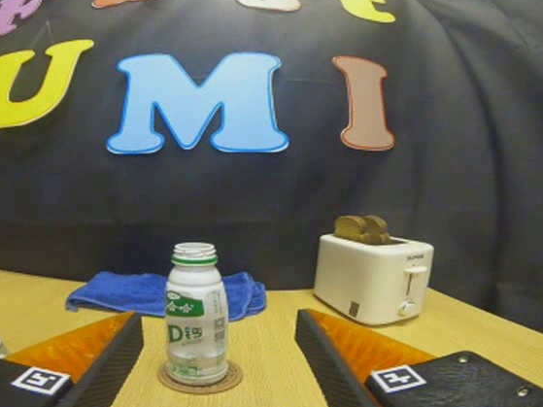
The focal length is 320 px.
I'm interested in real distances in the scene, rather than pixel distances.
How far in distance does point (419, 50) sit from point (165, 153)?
0.750 meters

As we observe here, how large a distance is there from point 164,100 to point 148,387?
58.8 centimetres

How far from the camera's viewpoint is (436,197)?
686mm

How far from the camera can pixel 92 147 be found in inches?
23.73

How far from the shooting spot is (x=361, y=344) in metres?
0.111

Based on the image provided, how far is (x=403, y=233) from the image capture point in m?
0.680

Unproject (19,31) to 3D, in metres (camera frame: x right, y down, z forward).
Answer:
(-0.676, -0.601, 0.571)

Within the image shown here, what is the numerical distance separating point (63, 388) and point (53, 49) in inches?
35.04

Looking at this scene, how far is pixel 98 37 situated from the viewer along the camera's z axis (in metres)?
0.610

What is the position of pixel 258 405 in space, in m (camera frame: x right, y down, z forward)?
(-0.002, 0.220, 0.251)

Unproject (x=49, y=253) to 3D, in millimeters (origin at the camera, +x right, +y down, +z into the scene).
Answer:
(-491, 119, 578)

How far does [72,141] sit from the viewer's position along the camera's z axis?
594mm

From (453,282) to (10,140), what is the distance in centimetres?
114.9

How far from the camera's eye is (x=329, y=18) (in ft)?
2.304

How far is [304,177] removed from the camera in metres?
0.647

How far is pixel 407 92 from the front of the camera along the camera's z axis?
709mm

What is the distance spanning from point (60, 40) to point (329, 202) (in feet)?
2.662

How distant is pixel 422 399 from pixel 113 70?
0.788 m
